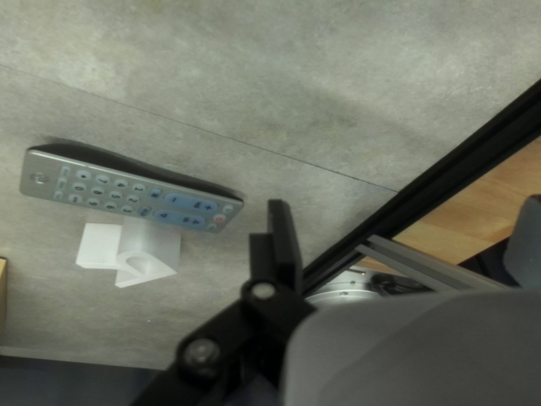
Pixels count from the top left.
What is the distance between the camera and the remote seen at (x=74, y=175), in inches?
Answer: I'd estimate 10.4 in.
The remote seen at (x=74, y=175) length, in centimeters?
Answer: Somewhere around 14.9 cm.
